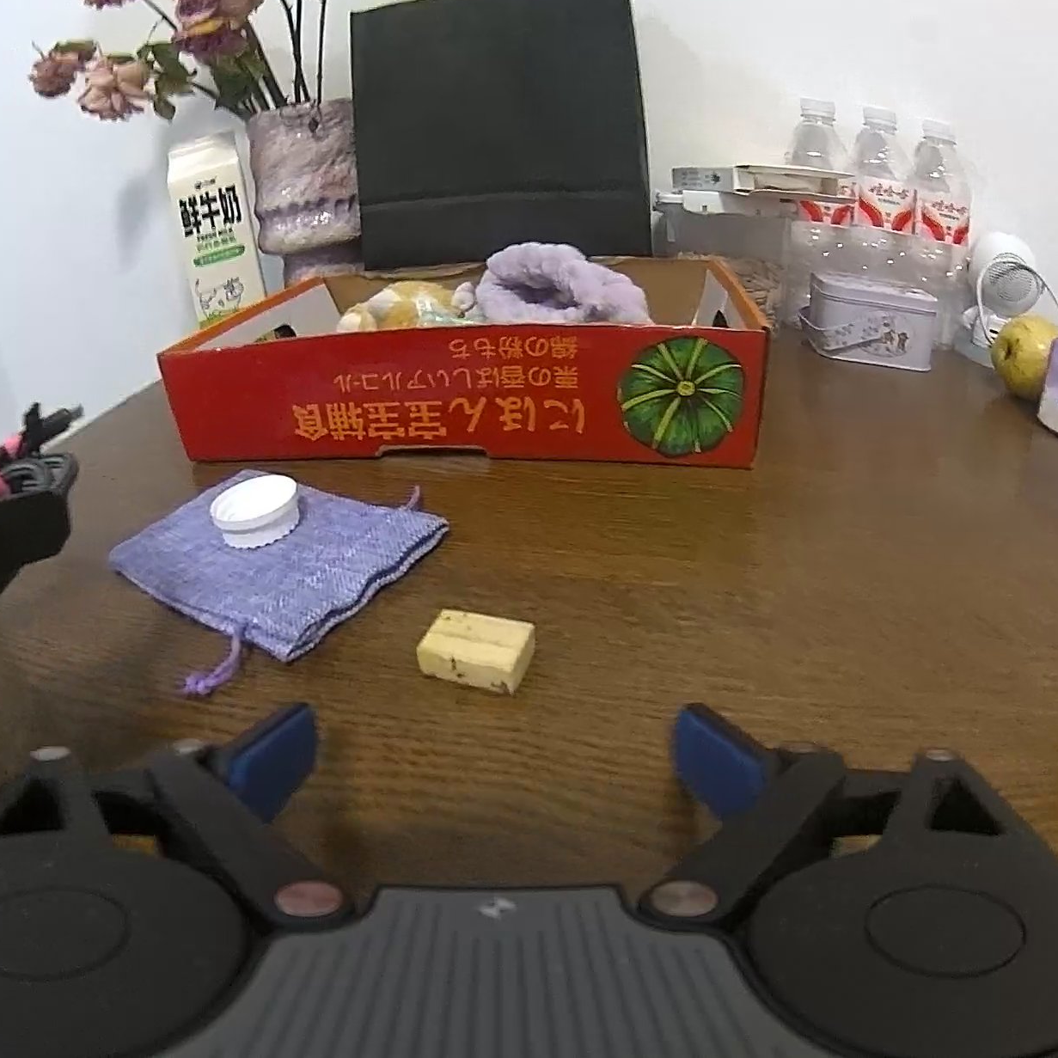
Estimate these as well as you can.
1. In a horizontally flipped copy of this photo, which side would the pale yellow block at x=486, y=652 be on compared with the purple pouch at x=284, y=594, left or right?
Left.
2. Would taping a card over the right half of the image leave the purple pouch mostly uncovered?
Yes.
